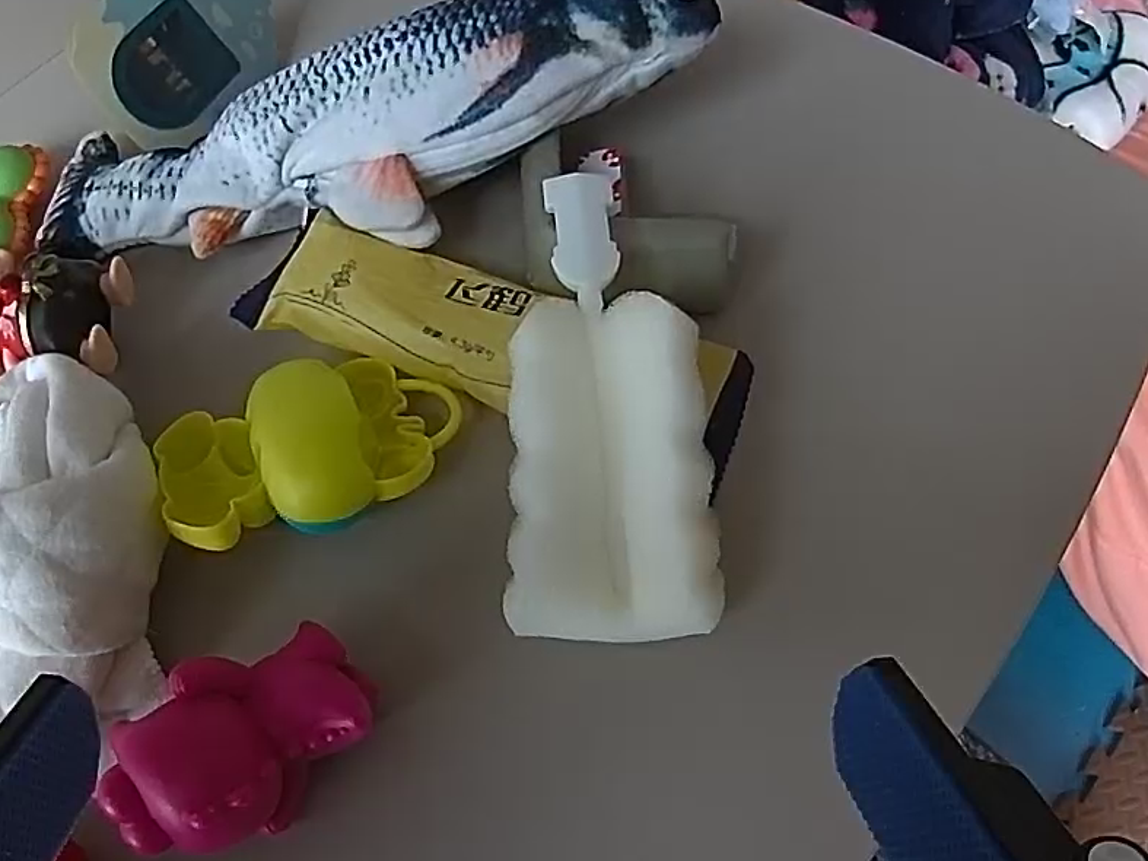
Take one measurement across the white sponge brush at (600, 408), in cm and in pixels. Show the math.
Real size: about 4.6 cm
Edges: (508, 406), (706, 411)
Size in pixels = sqrt((706 - 508)^2 + (411 - 406)^2) = 198 px
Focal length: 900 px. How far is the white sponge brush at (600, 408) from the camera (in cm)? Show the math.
Depth = focal length * real size / size in pixels = 900 * 4.6 / 198 = 20.9 cm
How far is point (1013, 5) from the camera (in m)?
0.433
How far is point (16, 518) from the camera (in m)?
0.193
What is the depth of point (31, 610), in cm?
19.4
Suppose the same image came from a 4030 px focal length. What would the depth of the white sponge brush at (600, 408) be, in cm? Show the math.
Depth = focal length * real size / size in pixels = 4030 * 4.6 / 198 = 93.6 cm
